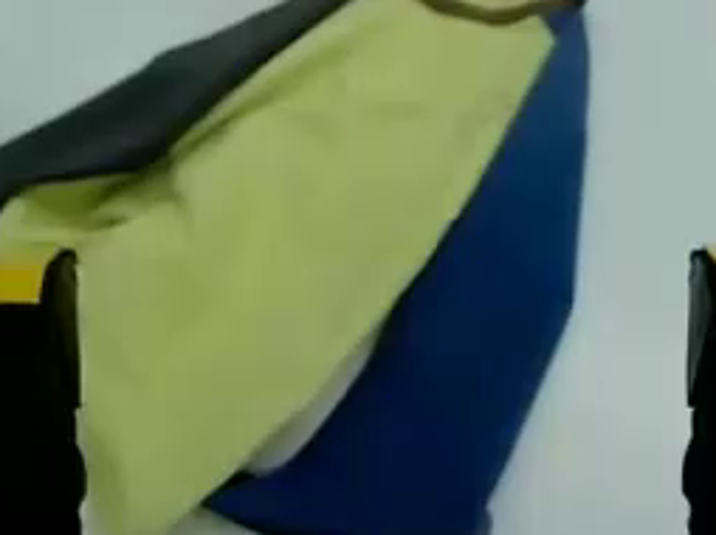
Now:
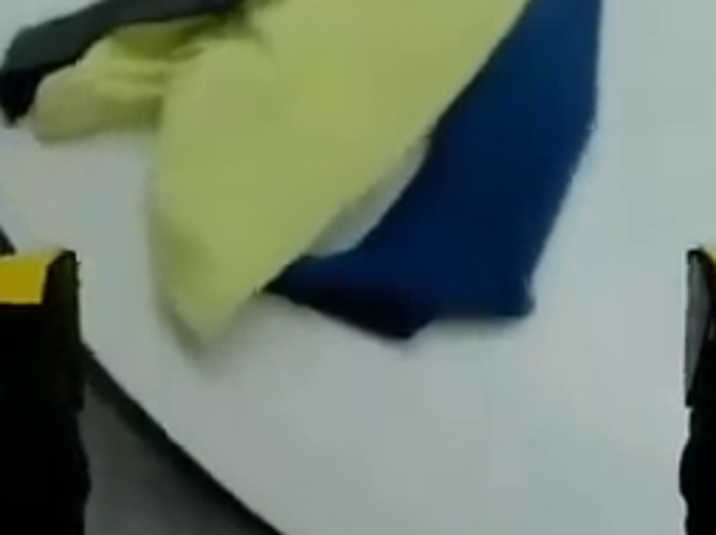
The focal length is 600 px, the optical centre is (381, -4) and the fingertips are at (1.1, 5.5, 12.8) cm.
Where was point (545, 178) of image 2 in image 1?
[514, 379]
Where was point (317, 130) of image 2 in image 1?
[252, 320]
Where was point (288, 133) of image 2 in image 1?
[220, 324]
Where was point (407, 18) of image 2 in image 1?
[355, 170]
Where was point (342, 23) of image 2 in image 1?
[281, 177]
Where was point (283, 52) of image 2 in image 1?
[212, 218]
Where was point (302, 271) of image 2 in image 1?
[238, 494]
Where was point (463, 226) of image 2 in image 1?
[414, 448]
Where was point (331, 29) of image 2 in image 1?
[268, 186]
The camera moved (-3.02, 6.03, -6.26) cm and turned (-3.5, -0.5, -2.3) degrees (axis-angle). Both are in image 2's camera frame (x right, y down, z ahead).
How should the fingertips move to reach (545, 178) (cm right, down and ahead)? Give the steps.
In image 1: (514, 379)
Lens distortion: too large to triangulate
Depth ≈ 27.2 cm
Right of the camera ≈ 7.9 cm
Down from the camera ≈ 8.8 cm
From the fingertips = (right, down, depth) - fingertips = (7.9, 8.8, 27.2) - (1.1, 5.5, 12.8) = (6.8, 3.3, 14.4) cm
Between the fingers? no
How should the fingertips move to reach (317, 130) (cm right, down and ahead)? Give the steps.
In image 1: (252, 320)
Lens distortion: too large to triangulate
Depth ≈ 30.0 cm
Right of the camera ≈ -3.3 cm
Down from the camera ≈ 6.9 cm
From the fingertips = (right, down, depth) - fingertips = (-3.3, 6.9, 30.0) - (1.1, 5.5, 12.8) = (-4.4, 1.4, 17.2) cm
Between the fingers? no
